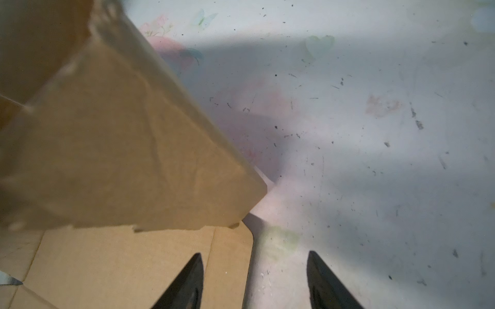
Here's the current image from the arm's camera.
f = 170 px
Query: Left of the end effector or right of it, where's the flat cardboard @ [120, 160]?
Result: Left.
